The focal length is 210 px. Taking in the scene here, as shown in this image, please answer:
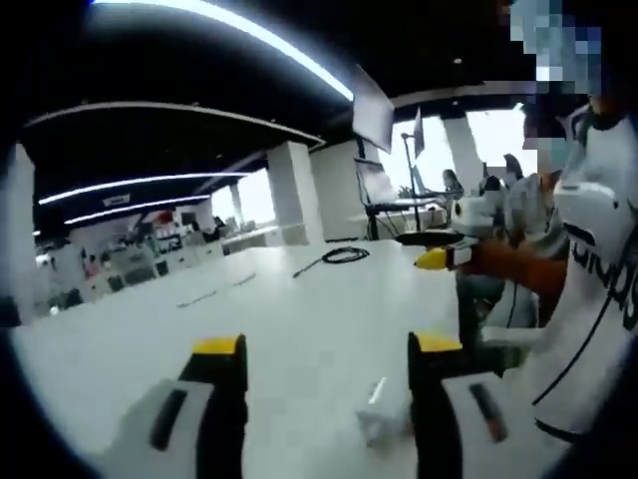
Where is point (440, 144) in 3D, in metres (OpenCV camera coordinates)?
(2.672, -2.154, 3.902)

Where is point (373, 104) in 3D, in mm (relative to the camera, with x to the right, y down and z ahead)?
(267, -713, 929)

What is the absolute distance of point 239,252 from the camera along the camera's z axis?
90.5cm

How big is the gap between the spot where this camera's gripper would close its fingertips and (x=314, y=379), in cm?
11.0

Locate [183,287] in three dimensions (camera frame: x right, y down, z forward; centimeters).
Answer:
(-39.0, 13.8, 48.5)

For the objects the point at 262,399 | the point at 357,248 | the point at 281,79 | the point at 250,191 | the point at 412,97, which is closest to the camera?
the point at 262,399

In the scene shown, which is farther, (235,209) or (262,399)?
(235,209)

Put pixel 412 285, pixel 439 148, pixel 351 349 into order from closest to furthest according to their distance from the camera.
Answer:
1. pixel 351 349
2. pixel 412 285
3. pixel 439 148

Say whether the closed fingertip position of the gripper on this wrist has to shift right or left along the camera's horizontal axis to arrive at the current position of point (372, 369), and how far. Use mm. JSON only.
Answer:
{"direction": "right", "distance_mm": 54}

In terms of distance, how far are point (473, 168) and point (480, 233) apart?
4.80m

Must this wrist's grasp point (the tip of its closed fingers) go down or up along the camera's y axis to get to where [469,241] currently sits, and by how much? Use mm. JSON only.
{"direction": "up", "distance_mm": 45}

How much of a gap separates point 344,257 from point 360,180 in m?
0.50

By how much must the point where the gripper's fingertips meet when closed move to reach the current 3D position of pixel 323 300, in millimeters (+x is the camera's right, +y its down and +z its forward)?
(4, 62, 245)

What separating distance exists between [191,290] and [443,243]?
0.59 m

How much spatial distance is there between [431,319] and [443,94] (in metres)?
4.75

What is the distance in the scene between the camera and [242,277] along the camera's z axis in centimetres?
54.4

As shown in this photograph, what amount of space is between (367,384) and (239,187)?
6.52 metres

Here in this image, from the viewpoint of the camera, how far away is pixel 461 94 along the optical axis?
283.2 cm

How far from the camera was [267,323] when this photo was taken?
11.93 inches

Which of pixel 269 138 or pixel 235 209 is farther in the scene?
pixel 235 209

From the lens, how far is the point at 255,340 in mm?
257

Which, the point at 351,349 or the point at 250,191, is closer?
the point at 351,349

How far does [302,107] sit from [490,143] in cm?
416.6

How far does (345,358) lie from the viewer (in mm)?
209

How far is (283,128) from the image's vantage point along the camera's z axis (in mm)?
3997

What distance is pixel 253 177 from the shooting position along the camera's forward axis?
5697 mm

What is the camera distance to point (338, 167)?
5.34 m
